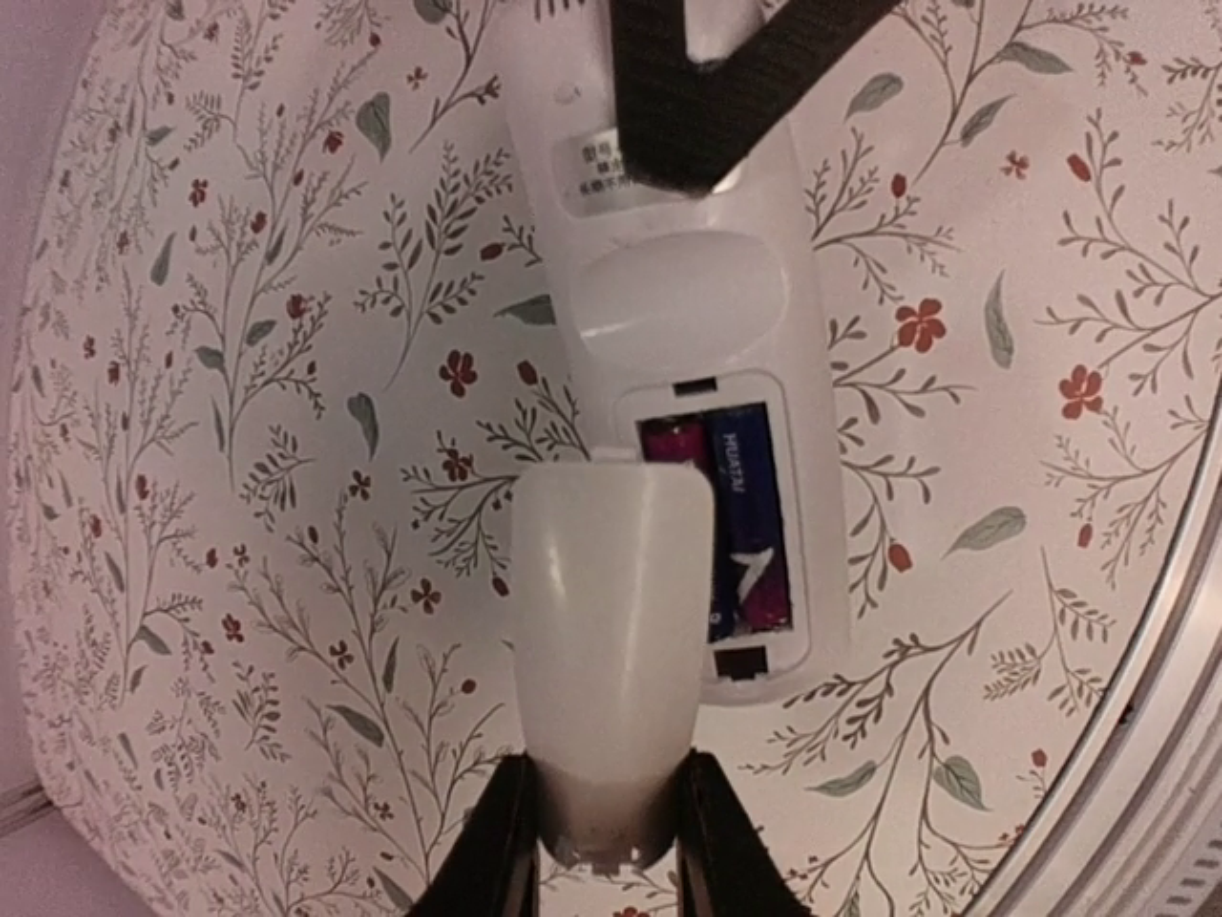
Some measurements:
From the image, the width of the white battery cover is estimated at 3cm.
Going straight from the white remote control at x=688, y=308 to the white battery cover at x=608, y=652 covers 5cm.
